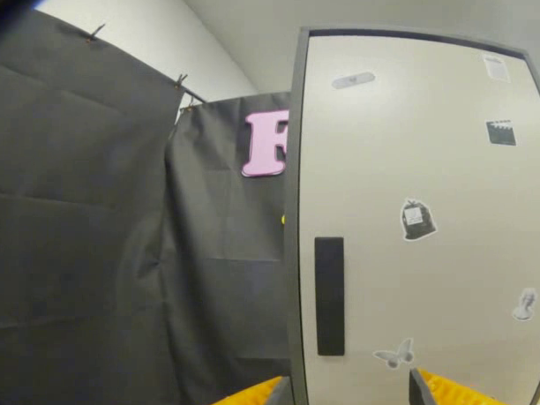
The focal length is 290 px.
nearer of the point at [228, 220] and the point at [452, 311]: The point at [452, 311]
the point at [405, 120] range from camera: 309 millimeters
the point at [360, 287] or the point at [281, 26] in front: The point at [360, 287]
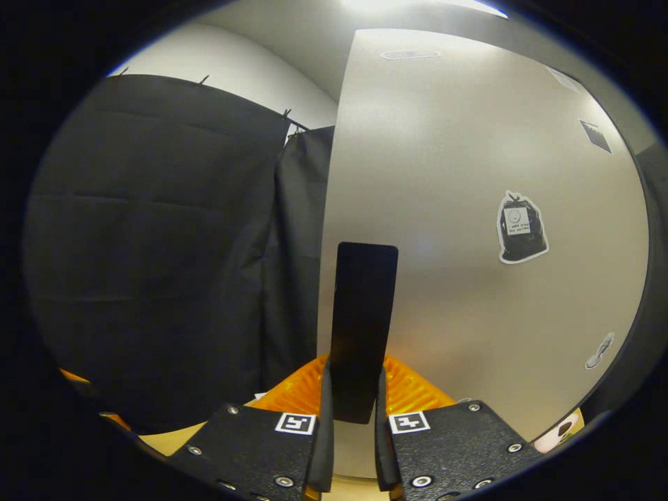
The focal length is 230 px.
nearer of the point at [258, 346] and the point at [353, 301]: The point at [353, 301]
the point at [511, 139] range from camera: 113 millimeters
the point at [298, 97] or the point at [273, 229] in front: The point at [273, 229]
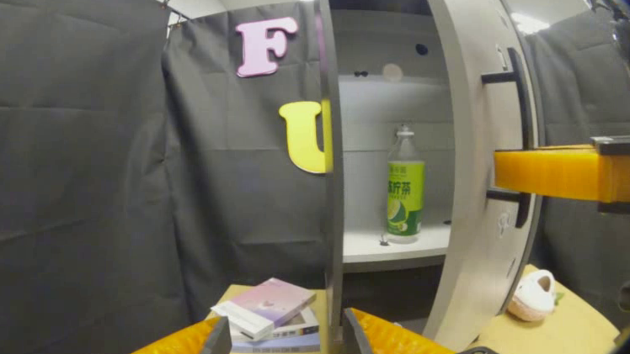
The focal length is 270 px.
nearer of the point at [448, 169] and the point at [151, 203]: The point at [448, 169]
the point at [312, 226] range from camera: 963 millimeters
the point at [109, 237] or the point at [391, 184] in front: The point at [391, 184]
